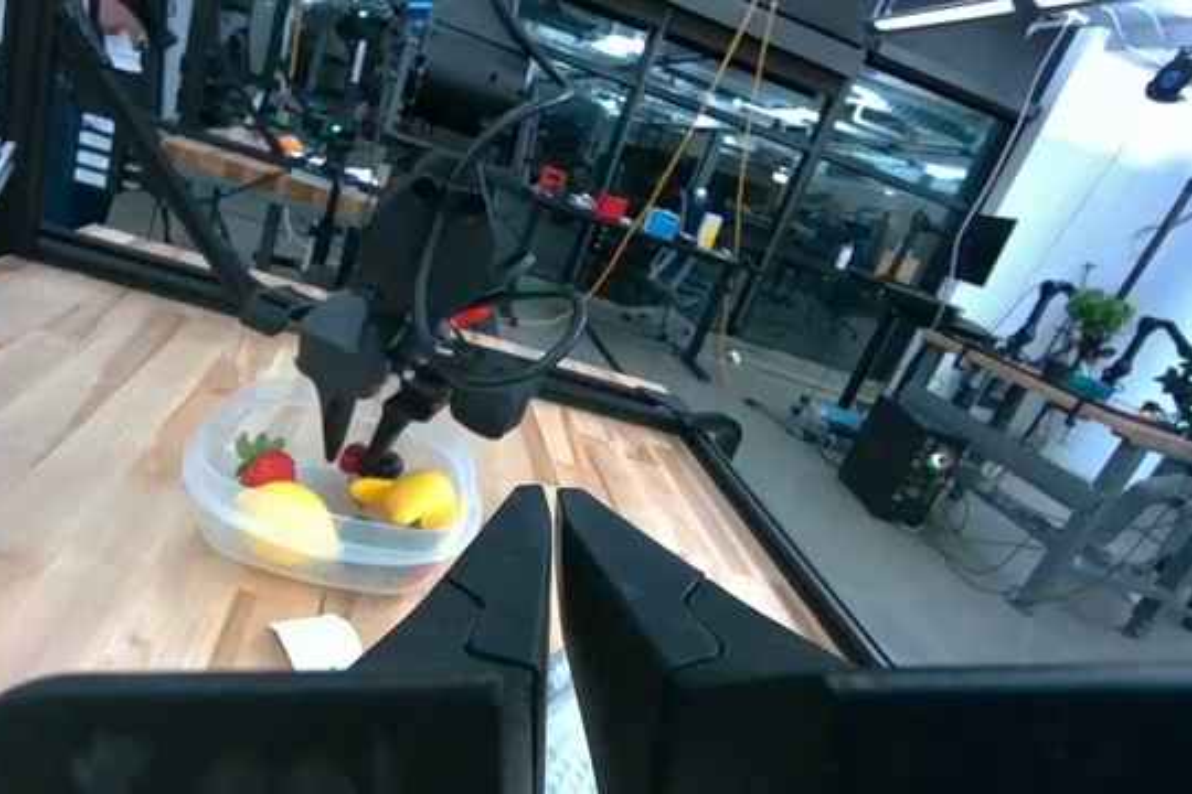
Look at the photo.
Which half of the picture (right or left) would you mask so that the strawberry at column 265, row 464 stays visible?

Right

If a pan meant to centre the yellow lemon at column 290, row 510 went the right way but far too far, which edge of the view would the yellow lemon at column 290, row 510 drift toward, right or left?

Right

